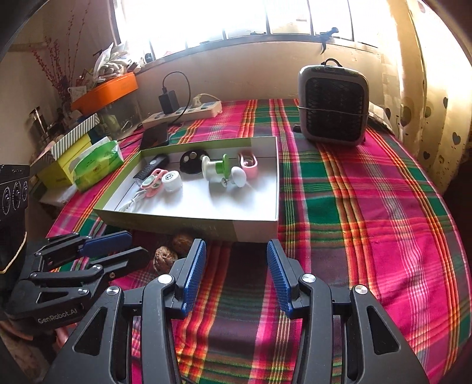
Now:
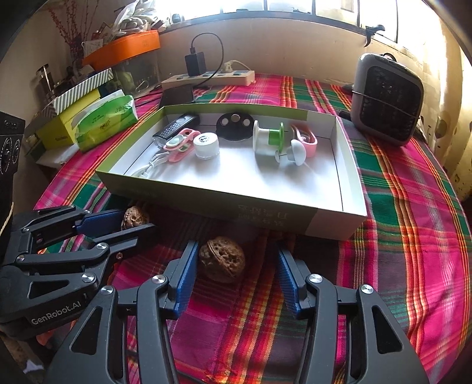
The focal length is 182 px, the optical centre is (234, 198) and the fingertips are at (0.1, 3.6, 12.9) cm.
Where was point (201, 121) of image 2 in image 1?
[170, 160]
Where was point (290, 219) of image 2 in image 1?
[220, 231]
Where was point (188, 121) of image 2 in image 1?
[159, 162]
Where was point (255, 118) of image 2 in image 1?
[210, 152]
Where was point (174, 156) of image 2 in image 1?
[149, 192]
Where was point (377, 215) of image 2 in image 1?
[313, 217]
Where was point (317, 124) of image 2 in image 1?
[261, 147]
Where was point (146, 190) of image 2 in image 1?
[131, 221]
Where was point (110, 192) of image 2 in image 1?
[106, 224]
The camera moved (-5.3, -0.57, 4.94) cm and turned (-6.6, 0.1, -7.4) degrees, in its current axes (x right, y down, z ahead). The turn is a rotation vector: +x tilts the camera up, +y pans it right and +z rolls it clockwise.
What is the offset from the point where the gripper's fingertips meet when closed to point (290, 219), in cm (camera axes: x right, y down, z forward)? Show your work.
Match in image 1: (220, 231)
Lens distortion: small
Corrected for the turn = (220, 231) rotated by (6.6, -0.1, 7.4) degrees = (217, 208)
Disparity in x = 217 - 290 = -73 px
Pixels from centre = 217 - 234 = -17 px
Depth = (focal length · move right - pixels from centre · move ahead) / disparity = (182 · (-5.3) - (-17) · 4.94) / (-73) = (-964.6 - (-83.98)) / (-73) = -880.62 / (-73) = 12.1 cm
Right of the camera = (x - centre x) · depth / focal length = (290 - 234) · 12.1 / 182 = 3.7 cm
Down from the camera = (y - centre y) · depth / focal length = (219 - 198) · 12.1 / 182 = 1.4 cm
From the fingertips = (right, down, depth) - fingertips = (3.7, 1.4, 12.1) - (0.1, 3.6, 12.9) = (3.6, -2.2, -0.8) cm
Would the fingertips close on that exact spot? no
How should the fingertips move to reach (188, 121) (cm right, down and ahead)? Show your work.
Match in image 1: (159, 162)
Lens distortion: too large to triangulate
Depth ≈ 21.3 cm
Right of the camera ≈ -5.9 cm
Down from the camera ≈ -9.8 cm
From the fingertips = (right, down, depth) - fingertips = (-5.9, -9.8, 21.3) - (0.1, 3.6, 12.9) = (-6.0, -13.4, 8.4) cm
Would the fingertips close on that exact spot? no
